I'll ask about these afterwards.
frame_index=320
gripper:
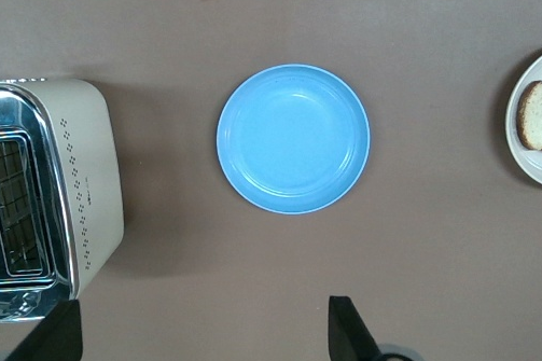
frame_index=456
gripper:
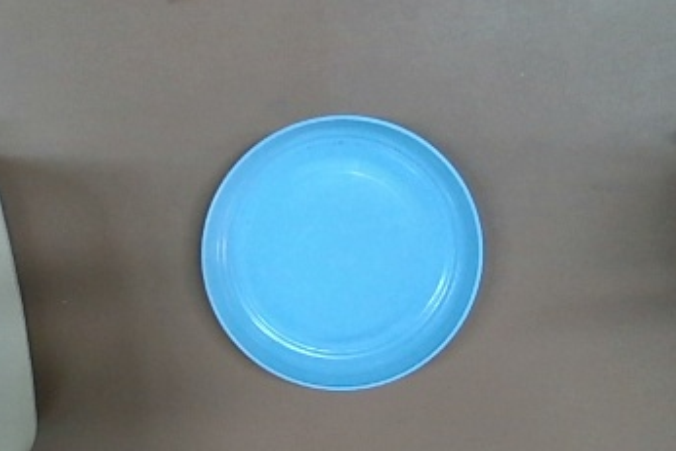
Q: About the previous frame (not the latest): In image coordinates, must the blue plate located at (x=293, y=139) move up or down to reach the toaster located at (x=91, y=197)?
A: down
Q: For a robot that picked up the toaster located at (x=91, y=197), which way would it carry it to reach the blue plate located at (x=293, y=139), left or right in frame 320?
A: right
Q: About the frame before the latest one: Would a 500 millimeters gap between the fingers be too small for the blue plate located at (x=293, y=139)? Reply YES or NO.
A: NO
